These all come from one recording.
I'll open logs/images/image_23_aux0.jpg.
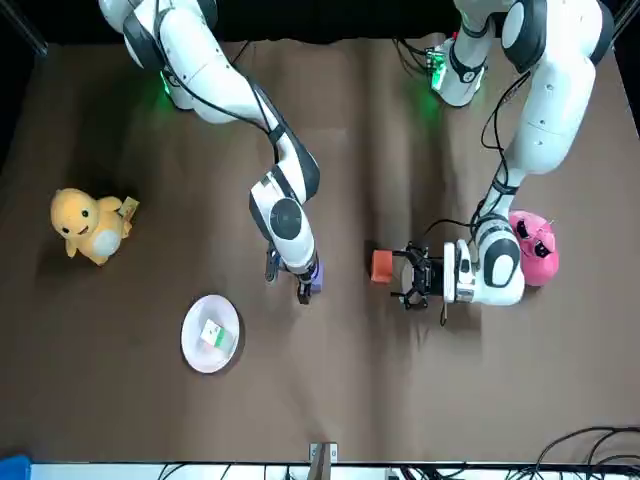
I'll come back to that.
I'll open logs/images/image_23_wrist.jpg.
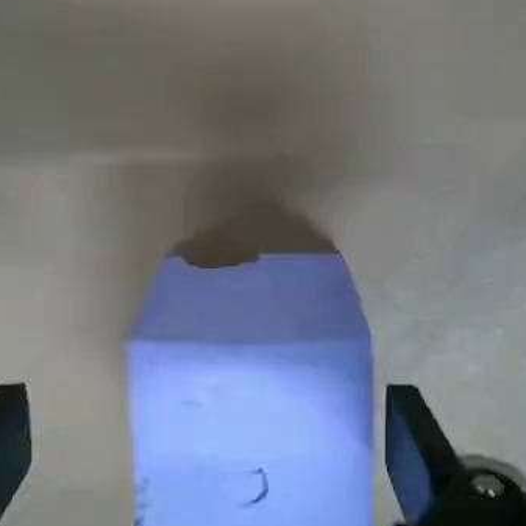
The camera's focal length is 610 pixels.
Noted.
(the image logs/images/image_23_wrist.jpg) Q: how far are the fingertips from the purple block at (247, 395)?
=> About 2 cm
